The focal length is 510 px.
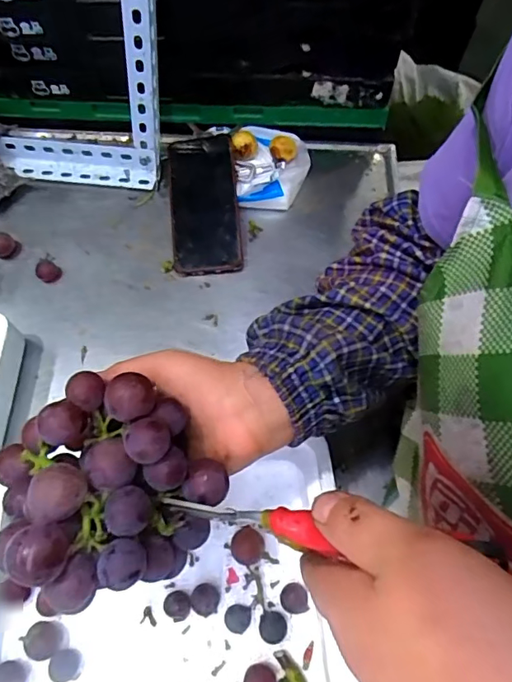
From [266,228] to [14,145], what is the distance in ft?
1.075

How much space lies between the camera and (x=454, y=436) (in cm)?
25.7

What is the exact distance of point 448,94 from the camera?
93.2 centimetres

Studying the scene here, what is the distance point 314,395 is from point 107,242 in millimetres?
351

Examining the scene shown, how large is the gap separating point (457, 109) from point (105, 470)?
0.935m

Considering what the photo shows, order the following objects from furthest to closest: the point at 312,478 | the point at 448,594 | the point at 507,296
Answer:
the point at 312,478, the point at 507,296, the point at 448,594

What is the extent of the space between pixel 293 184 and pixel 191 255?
15.4cm

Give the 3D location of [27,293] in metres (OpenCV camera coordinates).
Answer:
(-0.249, -0.053, 0.542)

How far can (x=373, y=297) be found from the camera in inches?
13.97

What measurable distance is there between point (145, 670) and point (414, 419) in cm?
27.8

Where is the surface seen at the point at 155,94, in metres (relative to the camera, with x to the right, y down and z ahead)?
(-0.102, -0.251, 0.497)

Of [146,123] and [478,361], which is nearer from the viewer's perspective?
[478,361]

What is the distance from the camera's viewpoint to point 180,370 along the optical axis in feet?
1.060

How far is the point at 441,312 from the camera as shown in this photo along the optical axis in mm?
273

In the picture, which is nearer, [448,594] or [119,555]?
[448,594]

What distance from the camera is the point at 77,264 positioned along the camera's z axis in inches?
22.05

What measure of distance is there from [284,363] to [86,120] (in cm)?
47.8

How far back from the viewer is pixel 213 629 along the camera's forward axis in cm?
40.4

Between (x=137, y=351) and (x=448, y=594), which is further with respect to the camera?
(x=137, y=351)

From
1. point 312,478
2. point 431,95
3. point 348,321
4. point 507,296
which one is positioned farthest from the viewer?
point 431,95

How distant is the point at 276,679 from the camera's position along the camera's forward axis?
38.9cm

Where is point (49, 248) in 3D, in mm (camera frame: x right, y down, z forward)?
(-236, -107, 565)

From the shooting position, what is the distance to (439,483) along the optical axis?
0.277 m
